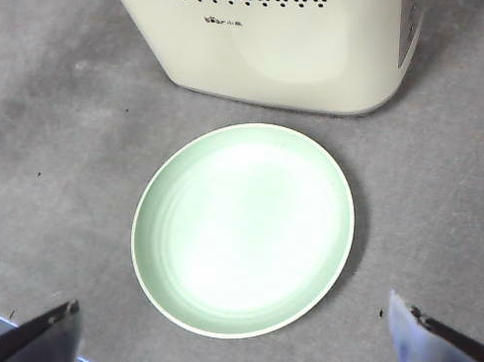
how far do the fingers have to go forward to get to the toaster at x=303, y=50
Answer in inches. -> The along-axis distance from the fingertips to the toaster at x=303, y=50 works out to 9.9 in.
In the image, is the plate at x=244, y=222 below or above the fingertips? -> The plate at x=244, y=222 appears above the fingertips in the image.
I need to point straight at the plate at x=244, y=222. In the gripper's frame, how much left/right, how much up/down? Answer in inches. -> The in-plane displacement from the gripper axis to the plate at x=244, y=222 amounts to 0.2 in right and 2.8 in down.
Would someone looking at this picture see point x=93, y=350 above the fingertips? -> No.
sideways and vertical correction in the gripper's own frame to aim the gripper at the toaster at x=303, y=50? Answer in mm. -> The in-plane displacement from the gripper axis to the toaster at x=303, y=50 amounts to 49 mm right and 74 mm up.
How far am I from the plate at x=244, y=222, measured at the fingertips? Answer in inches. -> The straight-line distance between the gripper tips and the plate at x=244, y=222 is 10.8 in.
